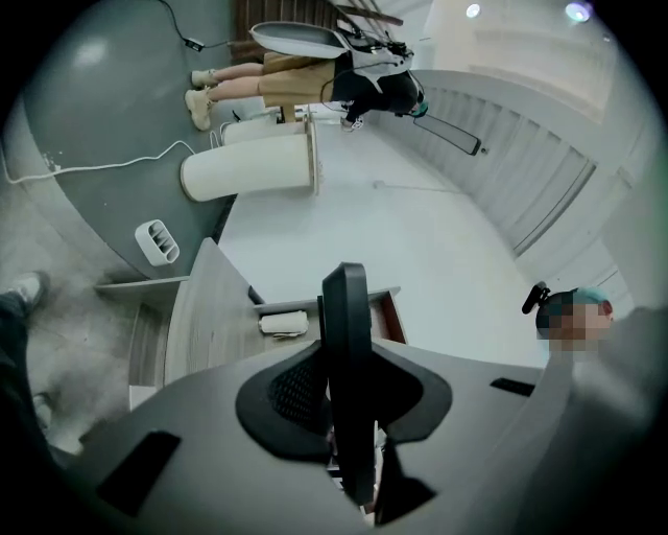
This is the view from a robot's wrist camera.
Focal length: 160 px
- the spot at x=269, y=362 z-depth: 73 mm
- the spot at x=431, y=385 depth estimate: 49 mm
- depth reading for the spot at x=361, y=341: 81 mm
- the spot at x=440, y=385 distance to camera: 48 mm
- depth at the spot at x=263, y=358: 75 mm
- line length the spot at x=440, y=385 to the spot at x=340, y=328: 56 mm
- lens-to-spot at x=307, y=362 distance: 82 mm
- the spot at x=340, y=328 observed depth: 85 mm
